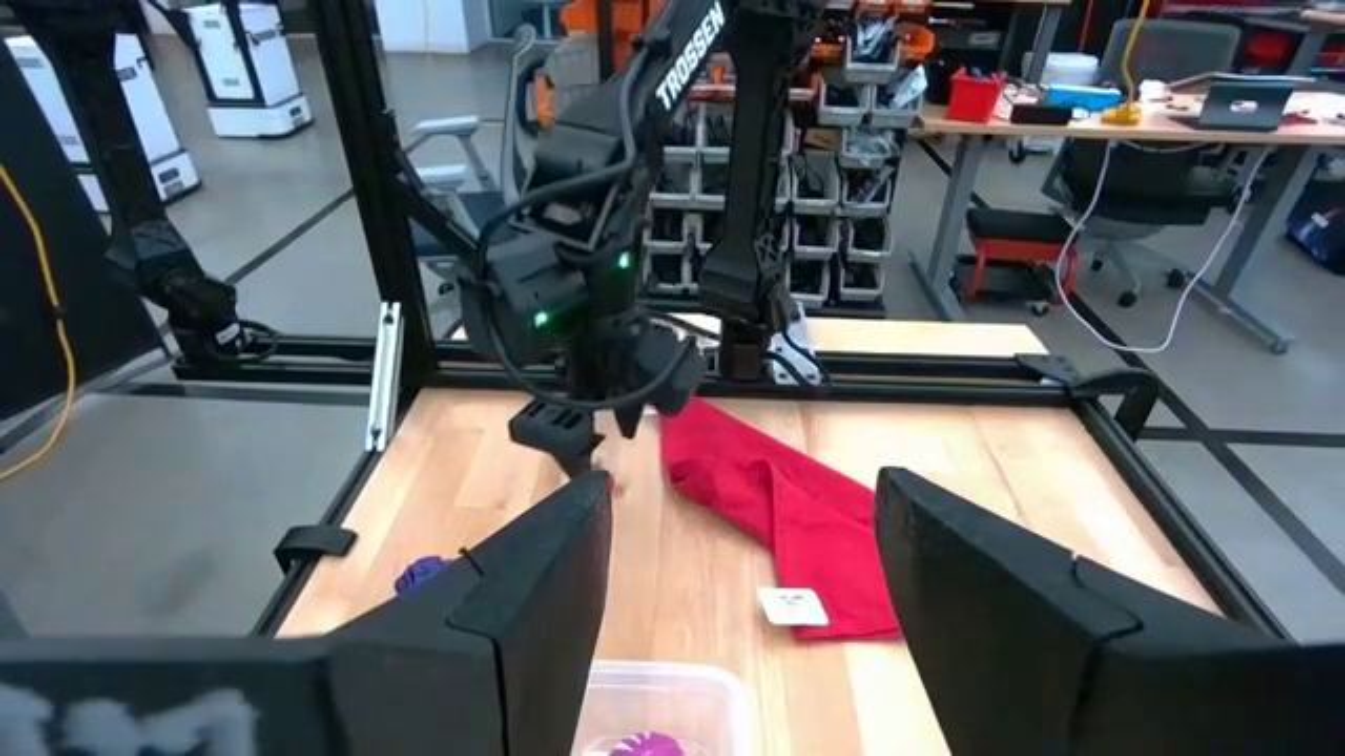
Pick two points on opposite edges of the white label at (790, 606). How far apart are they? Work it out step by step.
Actual size ≈ 4.7 cm
Opposite edges: (763, 606), (822, 606)
Size in pixels = 822 - 763 = 59 px
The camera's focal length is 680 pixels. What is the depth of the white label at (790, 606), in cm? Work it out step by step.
Depth = focal length × actual size / size in pixels = 680 × 4.7 / 59 = 54.2 cm
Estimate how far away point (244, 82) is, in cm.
406.9
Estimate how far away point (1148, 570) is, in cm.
55.4
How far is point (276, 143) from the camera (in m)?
4.349
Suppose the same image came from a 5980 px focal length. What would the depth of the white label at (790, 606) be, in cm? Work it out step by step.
Depth = focal length × actual size / size in pixels = 5980 × 4.7 / 59 = 476.4 cm
